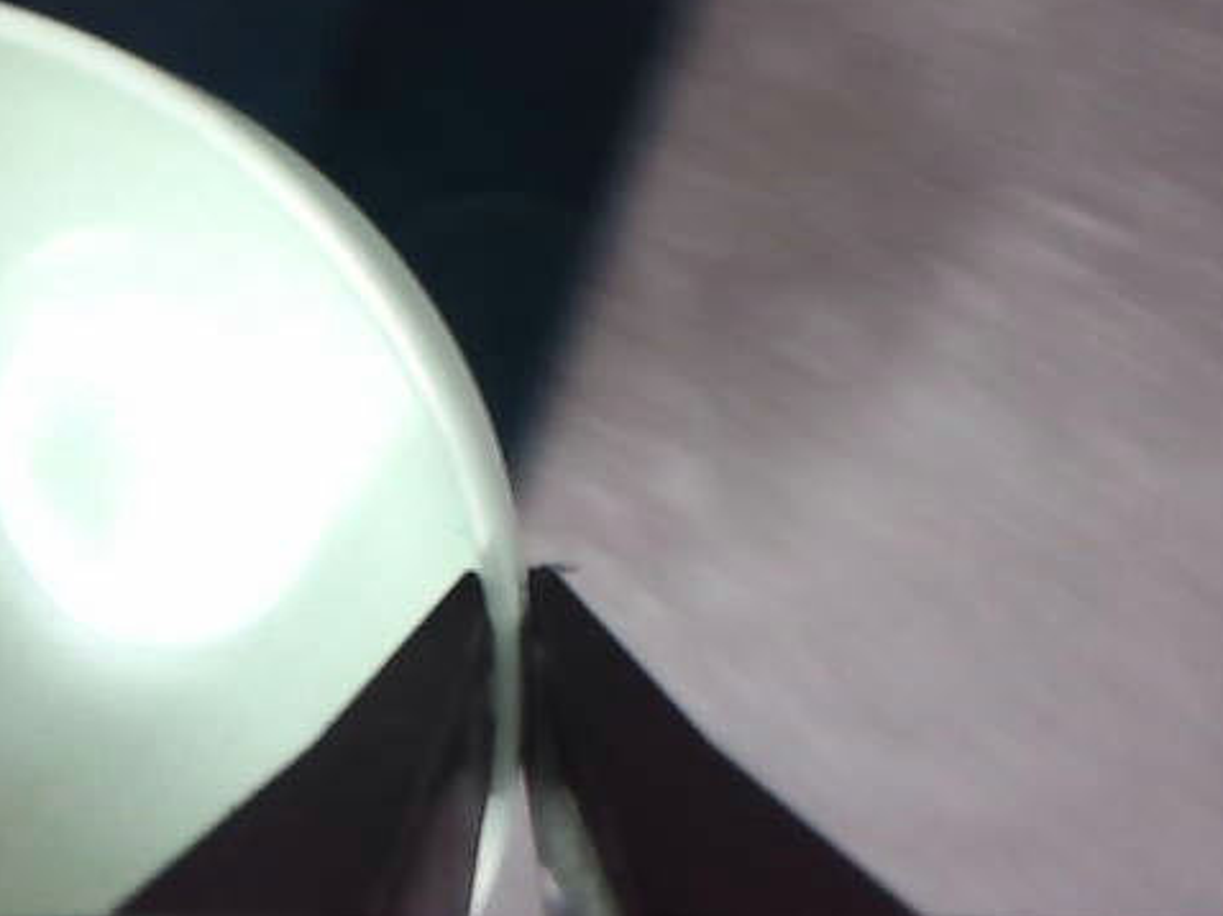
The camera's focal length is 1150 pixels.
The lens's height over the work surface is 0.25m.
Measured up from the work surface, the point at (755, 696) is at 0.00m.
